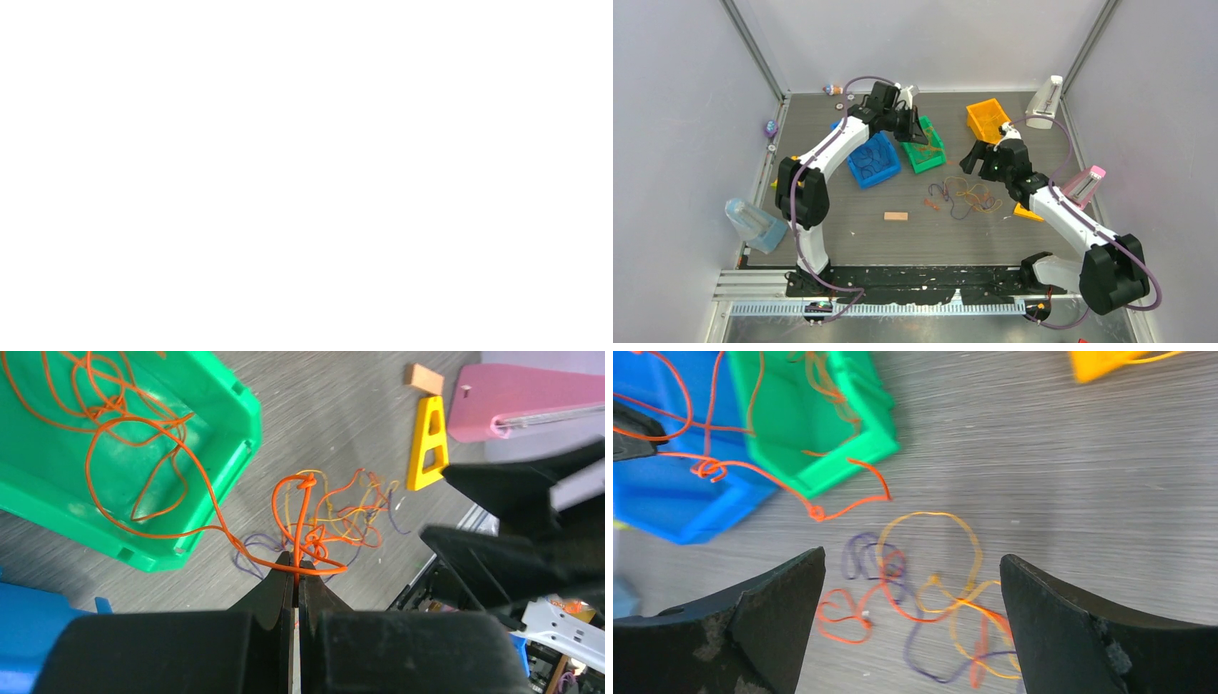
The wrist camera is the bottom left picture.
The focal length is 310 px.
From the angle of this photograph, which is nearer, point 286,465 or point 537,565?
point 537,565

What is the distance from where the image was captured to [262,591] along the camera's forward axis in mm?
93

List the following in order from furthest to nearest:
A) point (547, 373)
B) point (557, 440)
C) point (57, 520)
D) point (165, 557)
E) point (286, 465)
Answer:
point (557, 440)
point (547, 373)
point (286, 465)
point (165, 557)
point (57, 520)

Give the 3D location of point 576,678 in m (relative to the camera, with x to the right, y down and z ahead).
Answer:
(1.997, 1.129, 2.227)

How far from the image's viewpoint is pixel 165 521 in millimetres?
221

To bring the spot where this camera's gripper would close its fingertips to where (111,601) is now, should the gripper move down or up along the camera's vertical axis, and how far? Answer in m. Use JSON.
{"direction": "down", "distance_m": 0.042}

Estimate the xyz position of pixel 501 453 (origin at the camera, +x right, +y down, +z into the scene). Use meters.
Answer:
(0.421, -0.148, 0.648)

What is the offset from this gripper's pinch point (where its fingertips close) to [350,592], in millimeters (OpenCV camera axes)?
(70, 79, 281)

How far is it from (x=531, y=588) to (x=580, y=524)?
0.241 ft

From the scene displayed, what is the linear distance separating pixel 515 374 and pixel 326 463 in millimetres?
325

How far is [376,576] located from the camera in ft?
1.518

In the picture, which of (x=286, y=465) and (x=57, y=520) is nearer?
(x=57, y=520)

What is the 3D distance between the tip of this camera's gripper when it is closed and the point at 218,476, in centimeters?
10.5

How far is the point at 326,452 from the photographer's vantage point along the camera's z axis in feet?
1.122

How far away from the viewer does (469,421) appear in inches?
18.35

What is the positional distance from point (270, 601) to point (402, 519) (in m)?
0.419

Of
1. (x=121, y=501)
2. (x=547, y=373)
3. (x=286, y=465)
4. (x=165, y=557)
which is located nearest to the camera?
(x=165, y=557)

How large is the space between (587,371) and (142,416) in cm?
63.1

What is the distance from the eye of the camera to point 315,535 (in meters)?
0.351

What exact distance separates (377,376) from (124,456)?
0.293m

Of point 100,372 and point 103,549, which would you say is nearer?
point 103,549

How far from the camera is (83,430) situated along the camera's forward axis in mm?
196

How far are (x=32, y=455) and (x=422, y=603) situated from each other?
1.846ft

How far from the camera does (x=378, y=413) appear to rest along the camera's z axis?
38.2 centimetres

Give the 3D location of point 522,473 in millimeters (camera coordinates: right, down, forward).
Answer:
(191, -43, 265)

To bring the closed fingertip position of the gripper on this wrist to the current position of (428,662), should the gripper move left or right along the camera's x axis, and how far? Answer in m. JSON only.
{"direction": "right", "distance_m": 0.016}

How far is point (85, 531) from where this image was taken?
149 millimetres
